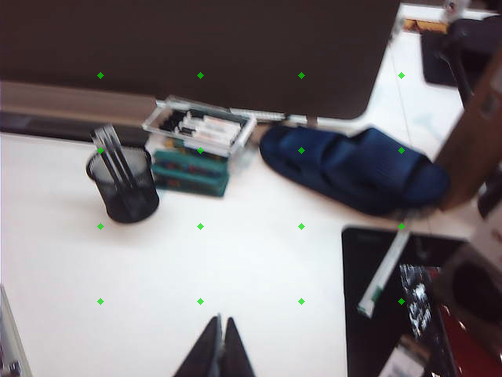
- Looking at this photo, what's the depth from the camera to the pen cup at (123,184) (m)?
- I'd say 0.506 m.
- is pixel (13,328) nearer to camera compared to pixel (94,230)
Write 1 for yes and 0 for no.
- 1
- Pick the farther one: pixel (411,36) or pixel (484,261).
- Pixel (411,36) is further away.
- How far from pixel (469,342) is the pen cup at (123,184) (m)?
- Straight line: 0.498 m.
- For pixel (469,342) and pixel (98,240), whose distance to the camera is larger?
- Pixel (98,240) is the farther one.
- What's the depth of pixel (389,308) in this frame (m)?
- 0.478 m from the camera.
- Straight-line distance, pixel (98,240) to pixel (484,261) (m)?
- Straight line: 0.512 m.
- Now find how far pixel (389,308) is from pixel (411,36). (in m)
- Looks like 0.852 m.
